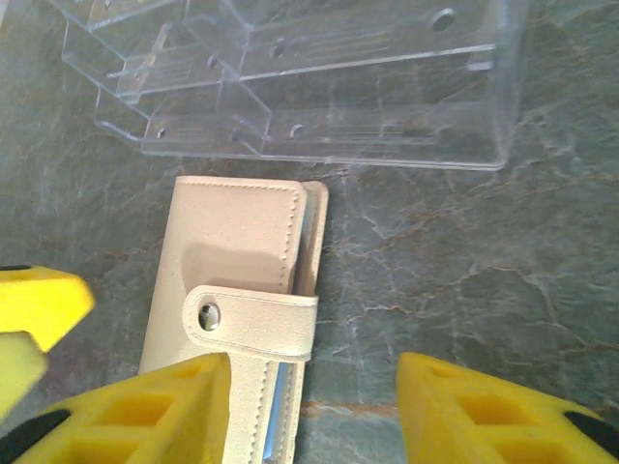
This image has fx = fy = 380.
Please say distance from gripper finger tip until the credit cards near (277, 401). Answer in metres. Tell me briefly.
Estimated at 0.045 meters.
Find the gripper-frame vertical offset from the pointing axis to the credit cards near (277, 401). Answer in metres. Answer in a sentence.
Shift 0.038 meters down.
